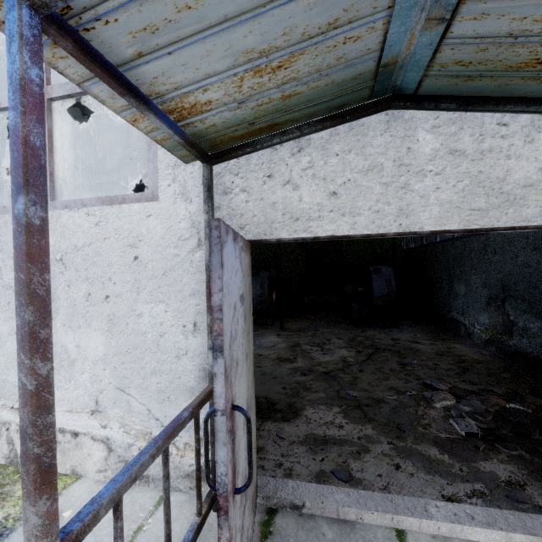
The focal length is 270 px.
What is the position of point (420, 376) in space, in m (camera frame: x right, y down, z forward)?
(2.61, 1.84, 4.73)

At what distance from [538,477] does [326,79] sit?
12.4 ft

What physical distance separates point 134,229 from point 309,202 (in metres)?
1.66

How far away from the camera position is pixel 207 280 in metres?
2.28

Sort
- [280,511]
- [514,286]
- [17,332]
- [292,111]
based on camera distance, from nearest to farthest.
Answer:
[17,332], [292,111], [280,511], [514,286]

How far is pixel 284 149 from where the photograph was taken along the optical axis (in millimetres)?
2258

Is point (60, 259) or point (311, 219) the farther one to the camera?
point (60, 259)

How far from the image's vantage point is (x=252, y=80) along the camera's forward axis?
5.11 ft

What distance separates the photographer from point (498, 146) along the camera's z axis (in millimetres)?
1935

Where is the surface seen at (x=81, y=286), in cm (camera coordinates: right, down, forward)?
(-189, 16, 271)

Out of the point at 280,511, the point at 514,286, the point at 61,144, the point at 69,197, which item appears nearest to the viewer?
the point at 280,511

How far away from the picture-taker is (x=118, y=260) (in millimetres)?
2613

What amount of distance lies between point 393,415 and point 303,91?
3.78 m

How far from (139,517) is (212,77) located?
3309 millimetres

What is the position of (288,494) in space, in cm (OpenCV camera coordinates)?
(15, 193, 234)

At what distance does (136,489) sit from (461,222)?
364cm

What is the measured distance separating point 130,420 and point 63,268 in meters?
1.66

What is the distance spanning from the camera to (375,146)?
2107 mm

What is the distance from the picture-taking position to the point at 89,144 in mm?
10398

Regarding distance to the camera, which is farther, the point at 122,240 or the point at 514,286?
the point at 514,286

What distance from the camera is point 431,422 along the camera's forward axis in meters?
3.33

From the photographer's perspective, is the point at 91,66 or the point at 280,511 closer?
the point at 91,66

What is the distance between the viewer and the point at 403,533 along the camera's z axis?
2066 millimetres
